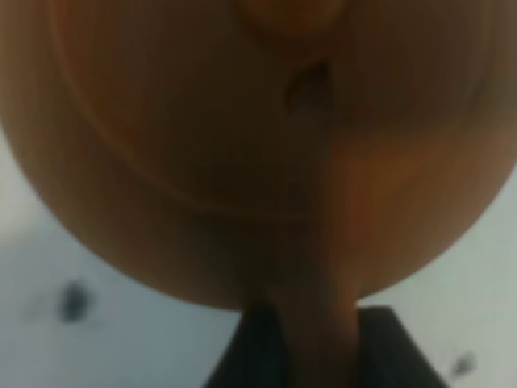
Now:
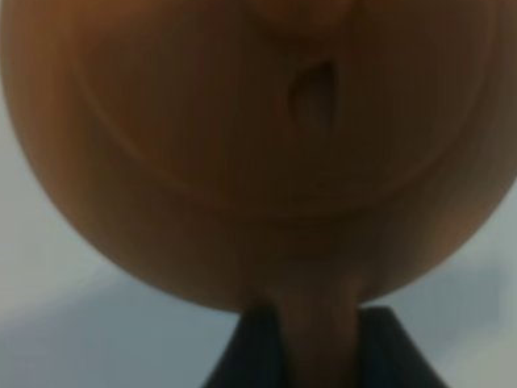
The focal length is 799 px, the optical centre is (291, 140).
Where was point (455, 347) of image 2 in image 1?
out of view
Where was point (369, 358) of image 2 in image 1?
on the gripper
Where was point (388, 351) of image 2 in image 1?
on the gripper
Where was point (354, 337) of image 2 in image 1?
on the gripper
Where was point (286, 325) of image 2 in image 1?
on the gripper
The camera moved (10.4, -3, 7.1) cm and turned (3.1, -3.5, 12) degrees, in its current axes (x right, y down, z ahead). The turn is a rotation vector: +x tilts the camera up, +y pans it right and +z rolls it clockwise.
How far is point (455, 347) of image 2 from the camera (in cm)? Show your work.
Match in image 1: out of view, so can't triangulate
Estimated depth ~ 28.8 cm
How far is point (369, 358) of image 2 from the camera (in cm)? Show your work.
Match in image 1: it moves with the camera, so can't triangulate
Estimated depth ~ 9.9 cm
